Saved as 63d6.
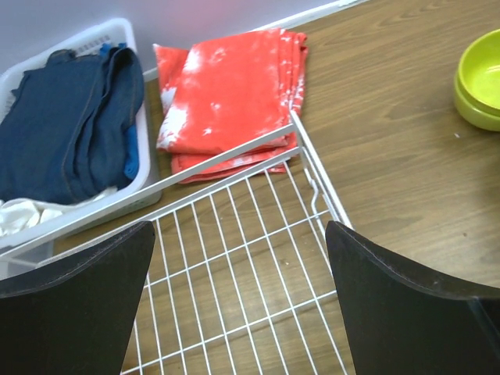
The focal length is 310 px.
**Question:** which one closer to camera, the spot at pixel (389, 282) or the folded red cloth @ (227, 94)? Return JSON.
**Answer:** {"value": "spot at pixel (389, 282)"}

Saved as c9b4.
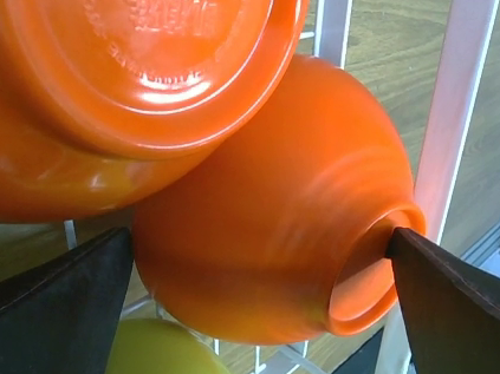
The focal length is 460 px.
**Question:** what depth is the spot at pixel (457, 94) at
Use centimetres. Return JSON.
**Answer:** {"value_cm": 15}

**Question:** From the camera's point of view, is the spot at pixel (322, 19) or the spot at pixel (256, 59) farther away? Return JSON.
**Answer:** {"value": "spot at pixel (322, 19)"}

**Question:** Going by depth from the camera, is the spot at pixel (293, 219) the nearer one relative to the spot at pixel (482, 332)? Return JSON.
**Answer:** {"value": false}

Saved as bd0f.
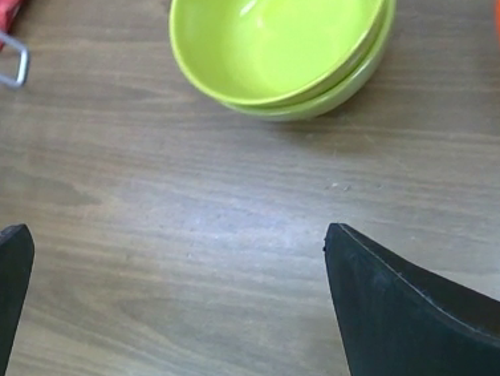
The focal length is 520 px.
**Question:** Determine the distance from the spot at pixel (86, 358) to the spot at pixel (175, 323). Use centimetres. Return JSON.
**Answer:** {"value_cm": 7}

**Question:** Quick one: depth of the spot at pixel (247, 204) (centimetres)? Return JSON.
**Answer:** {"value_cm": 32}

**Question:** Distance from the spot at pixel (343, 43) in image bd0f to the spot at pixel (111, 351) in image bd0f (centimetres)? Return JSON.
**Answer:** {"value_cm": 23}

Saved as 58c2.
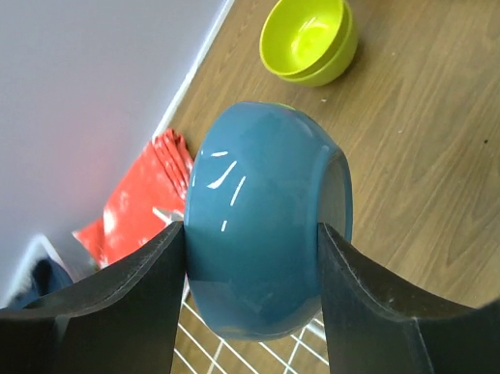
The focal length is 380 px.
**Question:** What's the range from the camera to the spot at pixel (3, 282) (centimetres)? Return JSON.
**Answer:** {"value_cm": 68}

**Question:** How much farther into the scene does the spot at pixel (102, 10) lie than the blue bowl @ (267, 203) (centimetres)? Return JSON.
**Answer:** {"value_cm": 44}

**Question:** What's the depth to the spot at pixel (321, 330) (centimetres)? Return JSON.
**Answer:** {"value_cm": 39}

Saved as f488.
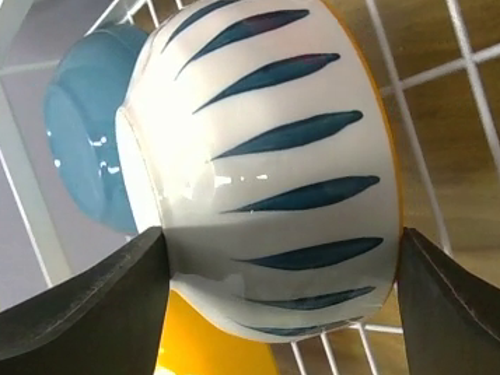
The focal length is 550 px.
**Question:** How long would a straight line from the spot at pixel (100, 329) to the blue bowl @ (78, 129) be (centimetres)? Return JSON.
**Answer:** {"value_cm": 18}

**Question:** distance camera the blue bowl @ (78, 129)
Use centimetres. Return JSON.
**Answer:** {"value_cm": 27}

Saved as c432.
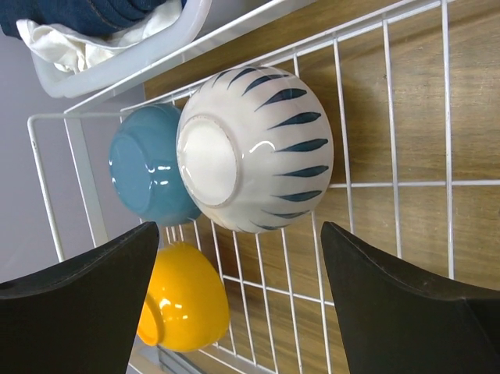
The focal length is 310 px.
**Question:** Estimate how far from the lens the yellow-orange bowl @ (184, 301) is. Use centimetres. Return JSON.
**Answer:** {"value_cm": 27}

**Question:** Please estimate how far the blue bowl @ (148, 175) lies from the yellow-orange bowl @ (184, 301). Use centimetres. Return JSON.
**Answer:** {"value_cm": 11}

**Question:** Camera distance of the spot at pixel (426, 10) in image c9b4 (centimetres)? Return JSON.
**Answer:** {"value_cm": 33}

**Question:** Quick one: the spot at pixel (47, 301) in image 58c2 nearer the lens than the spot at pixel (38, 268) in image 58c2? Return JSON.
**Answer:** {"value": true}

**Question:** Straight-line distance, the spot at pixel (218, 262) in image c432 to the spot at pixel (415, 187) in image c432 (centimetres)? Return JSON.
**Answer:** {"value_cm": 23}

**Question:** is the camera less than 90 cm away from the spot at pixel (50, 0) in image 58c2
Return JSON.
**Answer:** {"value": true}

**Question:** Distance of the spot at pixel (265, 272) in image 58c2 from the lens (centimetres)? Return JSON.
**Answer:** {"value_cm": 14}

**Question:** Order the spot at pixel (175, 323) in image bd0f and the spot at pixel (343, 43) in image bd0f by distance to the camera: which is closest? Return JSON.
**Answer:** {"value": "spot at pixel (343, 43) in image bd0f"}

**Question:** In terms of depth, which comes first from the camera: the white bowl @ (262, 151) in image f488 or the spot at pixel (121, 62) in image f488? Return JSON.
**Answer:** {"value": "white bowl @ (262, 151) in image f488"}

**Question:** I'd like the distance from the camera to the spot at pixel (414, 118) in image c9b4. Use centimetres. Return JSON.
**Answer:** {"value_cm": 38}

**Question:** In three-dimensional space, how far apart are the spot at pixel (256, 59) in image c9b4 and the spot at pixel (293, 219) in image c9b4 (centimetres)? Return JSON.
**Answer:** {"value_cm": 5}

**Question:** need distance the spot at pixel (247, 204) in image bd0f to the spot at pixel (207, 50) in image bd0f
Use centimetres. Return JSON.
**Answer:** {"value_cm": 9}

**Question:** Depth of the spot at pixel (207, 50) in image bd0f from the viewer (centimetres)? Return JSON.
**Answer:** {"value_cm": 28}

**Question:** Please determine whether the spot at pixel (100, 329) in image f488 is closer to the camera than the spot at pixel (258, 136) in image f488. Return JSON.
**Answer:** {"value": true}

